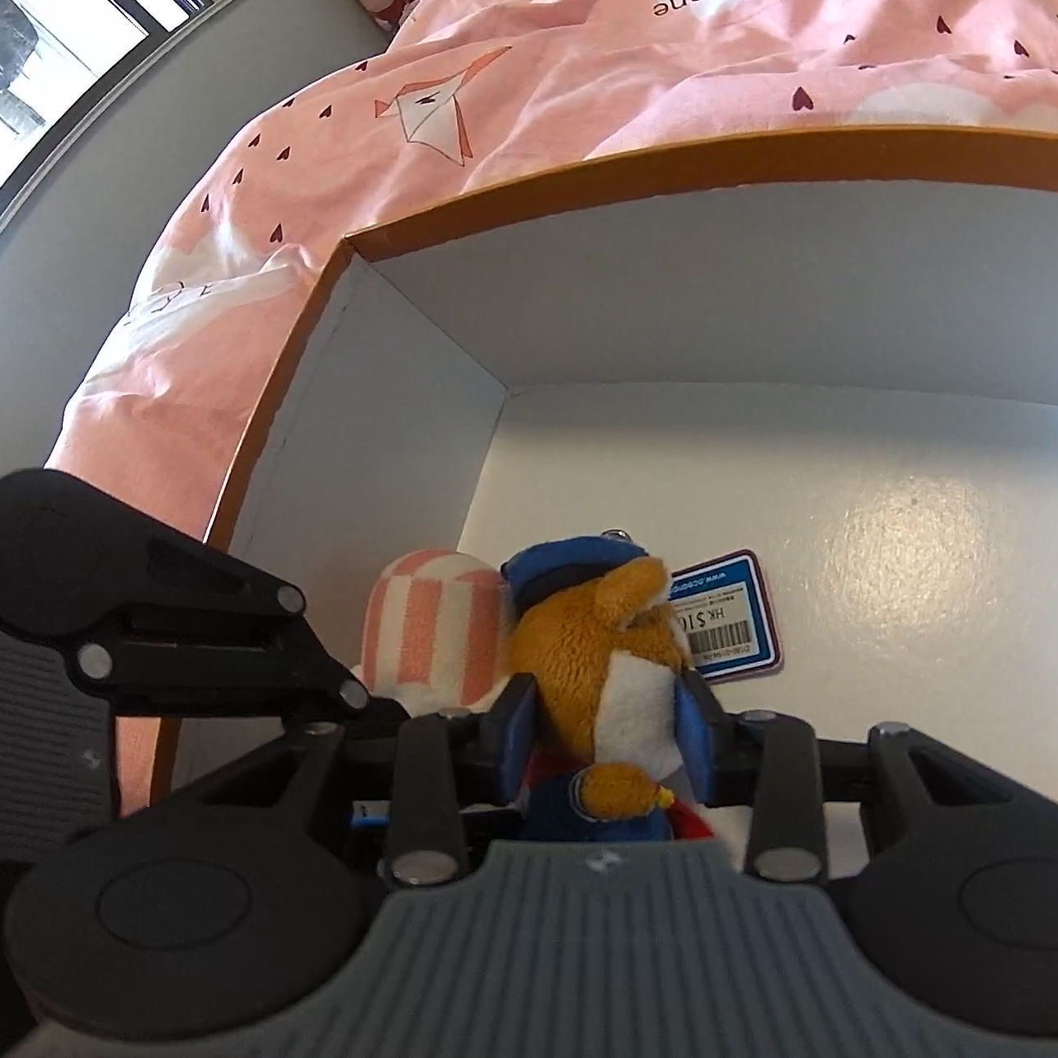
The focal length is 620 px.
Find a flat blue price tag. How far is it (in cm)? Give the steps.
Pixel: (731, 618)
Edges: (709, 561), (739, 677)
Size in the image = √((739 - 709)² + (677 - 561)²) = 120 px
True size ≈ 3.9 cm
Distance = focal length × true size / size in the image = 620 × 3.9 / 120 = 20.1 cm
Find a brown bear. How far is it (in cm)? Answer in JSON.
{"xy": [594, 646], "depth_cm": 13.4}
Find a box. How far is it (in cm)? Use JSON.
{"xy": [784, 160], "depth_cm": 12.3}
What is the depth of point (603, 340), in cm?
22.4
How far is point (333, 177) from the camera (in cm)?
33.7
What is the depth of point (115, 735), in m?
0.083
